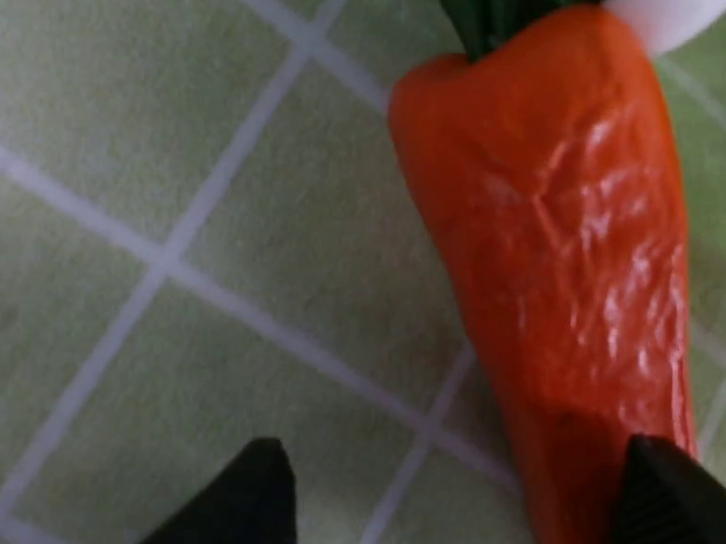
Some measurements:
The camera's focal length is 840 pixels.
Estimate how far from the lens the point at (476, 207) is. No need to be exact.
The camera is 11 cm from the point at (476, 207).
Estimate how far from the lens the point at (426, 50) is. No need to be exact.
The camera is 13 cm from the point at (426, 50).
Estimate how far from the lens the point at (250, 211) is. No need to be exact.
The camera is 13 cm from the point at (250, 211).
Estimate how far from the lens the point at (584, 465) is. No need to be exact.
The camera is 11 cm from the point at (584, 465).
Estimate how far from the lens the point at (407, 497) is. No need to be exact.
The camera is 13 cm from the point at (407, 497).
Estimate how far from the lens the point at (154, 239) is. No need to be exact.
The camera is 12 cm from the point at (154, 239).
